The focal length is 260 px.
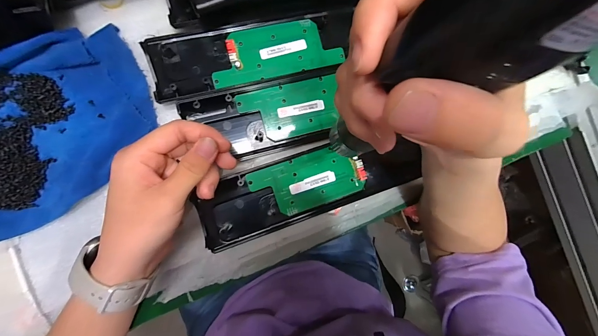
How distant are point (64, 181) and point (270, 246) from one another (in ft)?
0.664

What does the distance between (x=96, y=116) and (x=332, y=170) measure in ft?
0.768

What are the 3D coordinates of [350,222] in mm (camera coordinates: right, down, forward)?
(57, 61, 296)

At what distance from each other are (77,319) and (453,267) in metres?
0.331

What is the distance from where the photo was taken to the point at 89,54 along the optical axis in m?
0.242

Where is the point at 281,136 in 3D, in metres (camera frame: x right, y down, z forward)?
(-0.019, -0.033, 0.280)

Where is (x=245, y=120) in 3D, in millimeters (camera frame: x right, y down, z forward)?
(-56, -49, 275)

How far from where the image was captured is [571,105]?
1.102 ft

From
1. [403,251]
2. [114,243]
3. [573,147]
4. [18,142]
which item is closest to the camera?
[114,243]

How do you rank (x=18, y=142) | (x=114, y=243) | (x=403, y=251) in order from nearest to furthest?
1. (x=114, y=243)
2. (x=18, y=142)
3. (x=403, y=251)

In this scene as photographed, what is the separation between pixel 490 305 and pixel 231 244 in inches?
9.50

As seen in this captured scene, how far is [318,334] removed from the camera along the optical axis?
30.8cm

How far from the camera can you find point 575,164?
36.7 centimetres

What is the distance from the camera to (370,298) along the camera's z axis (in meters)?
0.406

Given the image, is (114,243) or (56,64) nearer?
(114,243)

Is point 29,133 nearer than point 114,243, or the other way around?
point 114,243

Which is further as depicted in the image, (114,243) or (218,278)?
(218,278)

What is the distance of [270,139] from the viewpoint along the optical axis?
10.94 inches

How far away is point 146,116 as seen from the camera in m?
0.261

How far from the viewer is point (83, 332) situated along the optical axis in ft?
0.632

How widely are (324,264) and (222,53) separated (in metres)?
0.342

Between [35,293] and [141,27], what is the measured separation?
270 millimetres

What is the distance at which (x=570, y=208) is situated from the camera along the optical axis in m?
0.394
